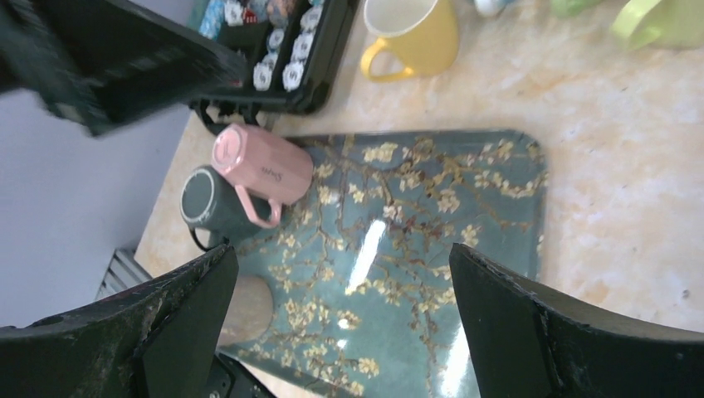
If the dark mug at (212, 203) swapped spots with whatever lies at the centre of the frame, would the dark mug at (212, 203) head right or left? Answer: right
Should a hand pushing the pink mug at (261, 166) toward the gripper rest on its right side, camera's view? Answer: no
